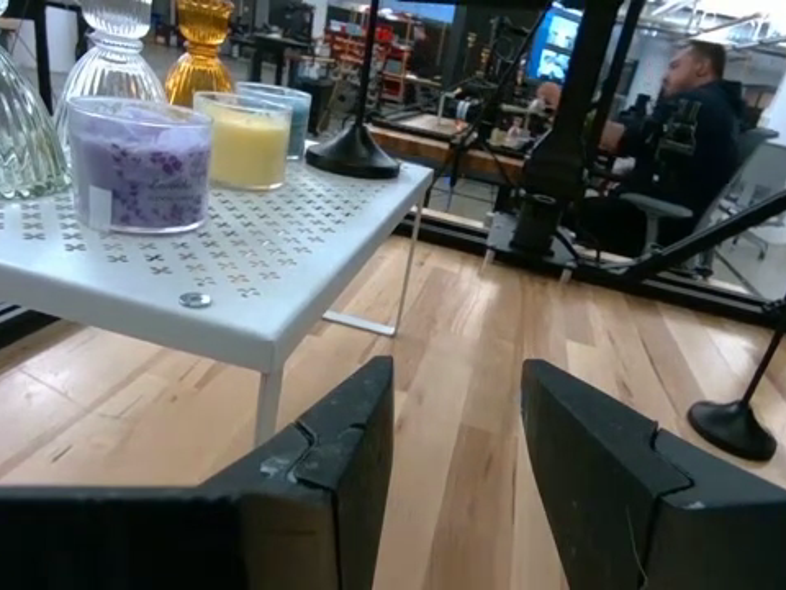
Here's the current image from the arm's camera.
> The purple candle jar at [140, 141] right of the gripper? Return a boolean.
false
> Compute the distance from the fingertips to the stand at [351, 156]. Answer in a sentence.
I estimate 30.4 centimeters.
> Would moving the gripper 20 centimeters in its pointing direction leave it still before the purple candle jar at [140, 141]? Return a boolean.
false
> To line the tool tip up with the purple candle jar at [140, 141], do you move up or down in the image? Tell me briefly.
Up, in its own frame.
